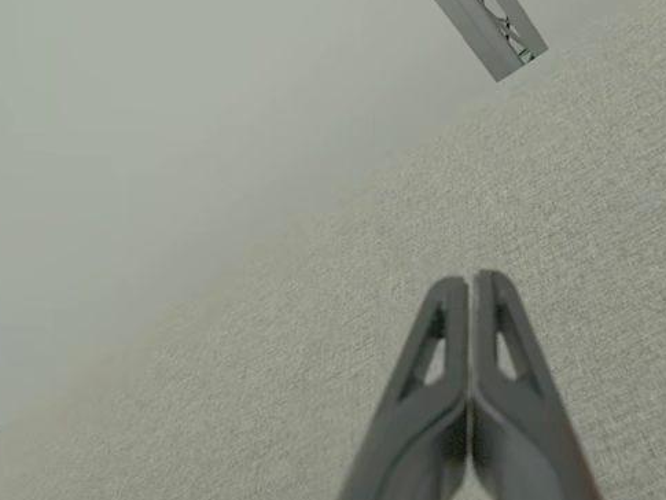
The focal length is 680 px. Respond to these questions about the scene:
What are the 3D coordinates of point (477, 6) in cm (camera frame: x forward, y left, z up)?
(68.7, -14.8, 25.5)

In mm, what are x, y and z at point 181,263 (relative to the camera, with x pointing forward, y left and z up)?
(930, 191, -16)

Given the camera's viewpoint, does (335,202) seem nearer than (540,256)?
No

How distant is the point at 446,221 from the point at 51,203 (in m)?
0.701

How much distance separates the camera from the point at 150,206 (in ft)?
2.903

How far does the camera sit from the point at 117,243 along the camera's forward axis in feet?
3.034

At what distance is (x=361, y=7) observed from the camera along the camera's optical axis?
0.705m

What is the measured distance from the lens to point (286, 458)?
28.3 centimetres

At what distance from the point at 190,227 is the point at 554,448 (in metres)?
0.853

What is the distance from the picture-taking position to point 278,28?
0.731 metres

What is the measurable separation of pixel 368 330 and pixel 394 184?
4.96 inches

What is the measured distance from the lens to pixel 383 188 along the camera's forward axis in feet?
1.348

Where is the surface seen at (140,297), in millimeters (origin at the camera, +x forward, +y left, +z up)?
(973, 252, -62)

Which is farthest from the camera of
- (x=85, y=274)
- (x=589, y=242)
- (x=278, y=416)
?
(x=85, y=274)

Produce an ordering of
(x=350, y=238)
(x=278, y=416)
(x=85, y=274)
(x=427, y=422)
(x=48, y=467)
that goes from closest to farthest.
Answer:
(x=427, y=422) → (x=278, y=416) → (x=350, y=238) → (x=48, y=467) → (x=85, y=274)

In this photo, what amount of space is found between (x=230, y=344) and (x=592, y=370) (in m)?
0.250

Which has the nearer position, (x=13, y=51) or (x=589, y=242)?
(x=589, y=242)

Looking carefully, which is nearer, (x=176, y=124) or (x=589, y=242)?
(x=589, y=242)

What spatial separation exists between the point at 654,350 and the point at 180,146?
0.713 metres

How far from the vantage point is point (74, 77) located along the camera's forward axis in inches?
31.45

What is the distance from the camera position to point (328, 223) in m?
0.436

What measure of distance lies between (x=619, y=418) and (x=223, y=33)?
2.158ft

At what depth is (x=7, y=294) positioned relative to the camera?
997 mm
